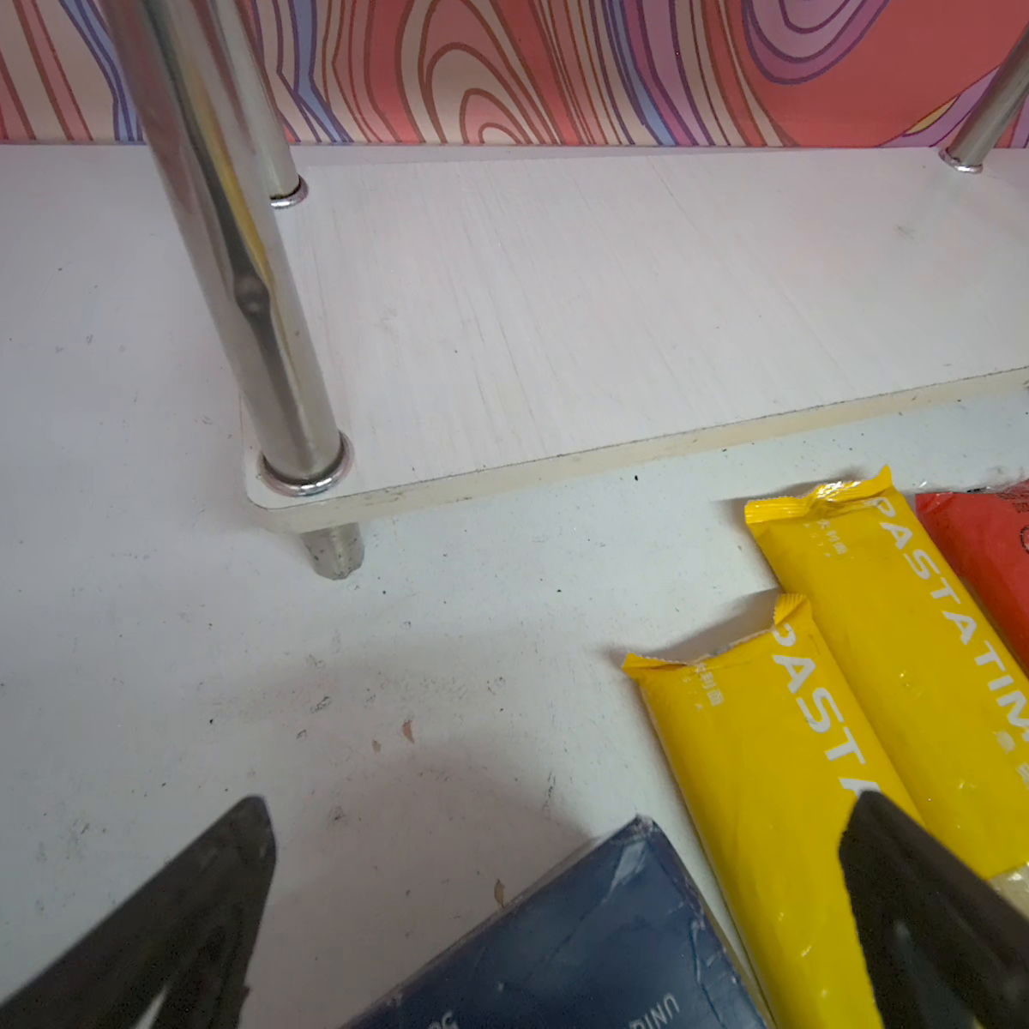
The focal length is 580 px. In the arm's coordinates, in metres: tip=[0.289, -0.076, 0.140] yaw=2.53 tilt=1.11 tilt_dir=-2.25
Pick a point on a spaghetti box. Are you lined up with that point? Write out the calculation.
Spaghetti box: at (603, 952)
Spot straight below the gripper: (495, 903)
Offset right in the image ≈ 0.021 m
Offset up in the image ≈ -0.014 m
Image right, in the arm's axes = (cos(yaw), sin(yaw)) = (cos(2.53), sin(2.53)) = (-0.819, 0.574)
Image up, in the arm's axes = (-sin(yaw), cos(yaw)) = (-0.574, -0.819)
Move = offset right · image right + offset up · image up = 0.021 · (-0.819, 0.574) + (-0.014) · (-0.574, -0.819) = (-0.009, 0.024) m
Target = tip + move = (0.289, -0.076) + (-0.009, 0.024) = (0.280, -0.052) m
Length of the move = √((-0.009)² + 0.024²) = 0.026 m
Lined up (within 0.02 m)? 0.026 ≥ 0.02, so no
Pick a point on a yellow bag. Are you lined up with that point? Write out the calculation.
Yellow bag: at (774, 752)
Spot straight below the gripper: (495, 903)
Offset right in the image ≈ 0.098 m
Offset up in the image ≈ 0.042 m
Image right, in the arm's axes = (cos(yaw), sin(yaw)) = (cos(2.53), sin(2.53)) = (-0.819, 0.574)
Image up, in the arm's axes = (-sin(yaw), cos(yaw)) = (-0.574, -0.819)
Move = offset right · image right + offset up · image up = 0.098 · (-0.819, 0.574) + 0.042 · (-0.574, -0.819) = (-0.104, 0.022) m
Target = tip + move = (0.289, -0.076) + (-0.104, 0.022) = (0.185, -0.054) m
Length of the move = √((-0.104)² + 0.022²) = 0.106 m
Lined up (within 0.02 m)? 0.106 ≥ 0.02, so no
